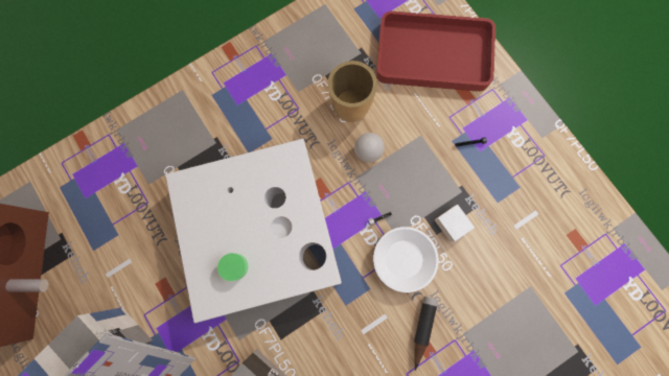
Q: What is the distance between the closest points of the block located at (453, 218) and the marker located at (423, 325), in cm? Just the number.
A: 7.6
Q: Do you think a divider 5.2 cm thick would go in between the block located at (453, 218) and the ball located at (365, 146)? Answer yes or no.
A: Yes.
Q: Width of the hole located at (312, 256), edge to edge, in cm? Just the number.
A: 3.4
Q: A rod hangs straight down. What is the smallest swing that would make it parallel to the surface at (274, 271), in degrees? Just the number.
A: 90
